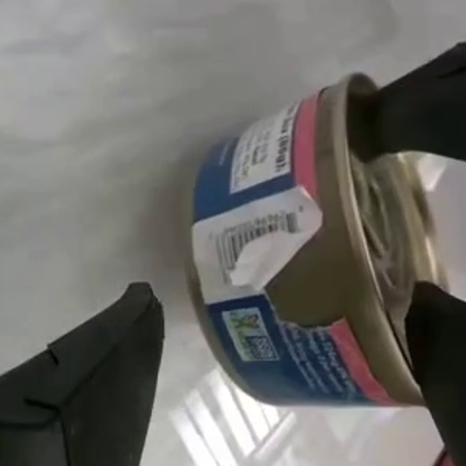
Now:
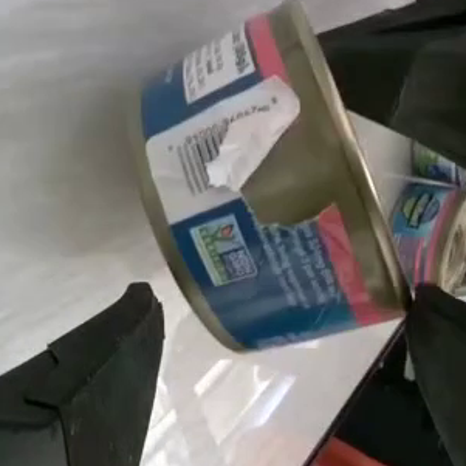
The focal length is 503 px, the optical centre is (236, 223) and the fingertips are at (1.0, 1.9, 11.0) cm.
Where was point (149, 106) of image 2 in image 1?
[201, 186]
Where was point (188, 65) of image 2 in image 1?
[240, 148]
